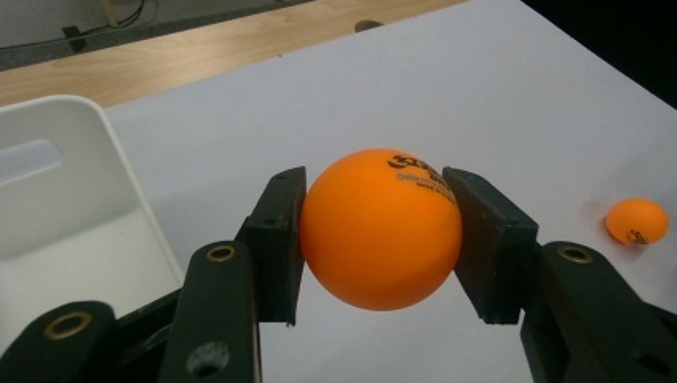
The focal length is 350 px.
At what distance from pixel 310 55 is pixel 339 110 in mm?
82

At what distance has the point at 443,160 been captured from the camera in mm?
321

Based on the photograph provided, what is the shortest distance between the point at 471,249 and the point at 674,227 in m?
0.372

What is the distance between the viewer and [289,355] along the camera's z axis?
21.5 cm

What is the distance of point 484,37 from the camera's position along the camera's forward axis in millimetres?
443

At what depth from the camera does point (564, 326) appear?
0.197 ft

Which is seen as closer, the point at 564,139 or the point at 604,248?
the point at 604,248

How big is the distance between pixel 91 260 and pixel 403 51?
1.176 feet

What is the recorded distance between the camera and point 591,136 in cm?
37.7

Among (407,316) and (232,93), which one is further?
(232,93)

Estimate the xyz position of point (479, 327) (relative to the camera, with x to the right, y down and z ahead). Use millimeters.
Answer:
(100, 96, 244)

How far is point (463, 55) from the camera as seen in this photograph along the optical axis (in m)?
0.416

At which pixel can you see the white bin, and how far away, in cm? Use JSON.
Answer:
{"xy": [75, 208], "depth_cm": 21.7}

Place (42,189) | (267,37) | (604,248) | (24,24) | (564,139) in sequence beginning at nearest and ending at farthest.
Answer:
(42,189), (604,248), (564,139), (267,37), (24,24)

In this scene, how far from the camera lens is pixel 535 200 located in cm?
31.5

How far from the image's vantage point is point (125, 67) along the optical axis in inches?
13.60

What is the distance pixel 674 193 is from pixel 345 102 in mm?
347

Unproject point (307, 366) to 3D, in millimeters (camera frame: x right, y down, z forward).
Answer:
(-19, 108, 213)
